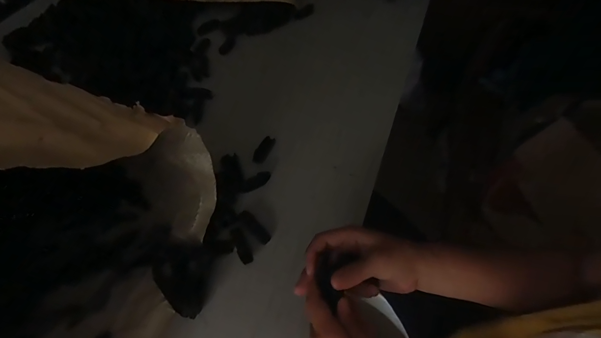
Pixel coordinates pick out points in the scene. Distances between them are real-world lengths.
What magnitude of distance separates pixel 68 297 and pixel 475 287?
449 millimetres

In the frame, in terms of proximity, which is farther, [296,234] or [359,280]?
[296,234]

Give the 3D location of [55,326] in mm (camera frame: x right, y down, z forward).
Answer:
(-267, 172, 348)

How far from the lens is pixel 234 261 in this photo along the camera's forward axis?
1.295 feet

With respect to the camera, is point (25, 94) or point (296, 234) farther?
point (296, 234)

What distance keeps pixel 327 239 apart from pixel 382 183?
0.817m

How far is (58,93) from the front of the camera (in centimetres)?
28.3

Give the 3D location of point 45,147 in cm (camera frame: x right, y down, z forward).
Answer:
(-18.5, -1.5, 23.1)

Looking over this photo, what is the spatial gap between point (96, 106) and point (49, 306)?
23.8cm

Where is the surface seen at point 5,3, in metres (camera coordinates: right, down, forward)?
(-1.324, -0.743, 1.430)

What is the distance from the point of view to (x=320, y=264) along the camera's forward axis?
32.5 cm

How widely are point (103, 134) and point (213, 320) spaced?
238 millimetres

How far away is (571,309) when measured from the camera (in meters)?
0.260

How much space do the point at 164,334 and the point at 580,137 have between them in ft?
2.120

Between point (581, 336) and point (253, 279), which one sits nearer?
point (581, 336)

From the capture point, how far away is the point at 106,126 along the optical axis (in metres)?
0.270

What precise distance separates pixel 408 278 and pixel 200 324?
23.8 cm

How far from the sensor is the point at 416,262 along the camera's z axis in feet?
1.066

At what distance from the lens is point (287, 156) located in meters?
0.477

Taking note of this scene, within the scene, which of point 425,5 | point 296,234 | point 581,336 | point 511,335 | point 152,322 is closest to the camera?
point 581,336

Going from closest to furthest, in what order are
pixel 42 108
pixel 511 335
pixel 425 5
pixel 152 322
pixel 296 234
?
1. pixel 42 108
2. pixel 511 335
3. pixel 152 322
4. pixel 296 234
5. pixel 425 5

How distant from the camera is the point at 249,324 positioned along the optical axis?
0.368m

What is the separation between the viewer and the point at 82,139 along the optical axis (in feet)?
0.814
